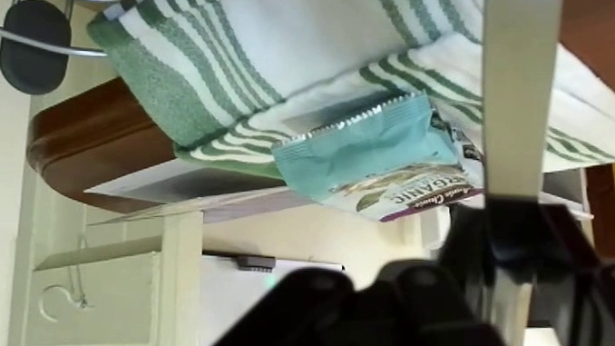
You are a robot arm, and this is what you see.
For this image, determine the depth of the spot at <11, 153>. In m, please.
Roughly 1.797 meters from the viewpoint.

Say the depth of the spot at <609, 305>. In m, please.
Approximately 0.108 meters.

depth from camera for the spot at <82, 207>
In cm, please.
Roughly 80.9 centimeters from the viewpoint.

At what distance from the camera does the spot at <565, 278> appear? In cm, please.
The camera is 12.9 centimeters from the spot at <565, 278>.

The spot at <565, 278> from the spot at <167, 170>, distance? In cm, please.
They're about 45.2 centimeters apart.

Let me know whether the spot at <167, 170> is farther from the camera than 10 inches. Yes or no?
Yes

